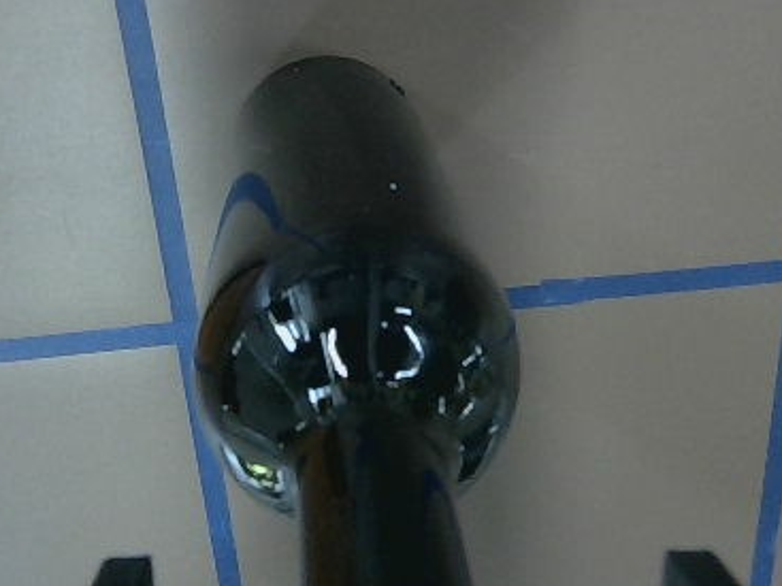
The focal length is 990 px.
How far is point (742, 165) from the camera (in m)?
0.366
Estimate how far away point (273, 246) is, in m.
0.212
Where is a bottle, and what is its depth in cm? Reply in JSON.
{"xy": [356, 356], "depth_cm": 19.2}
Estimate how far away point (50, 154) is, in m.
0.352
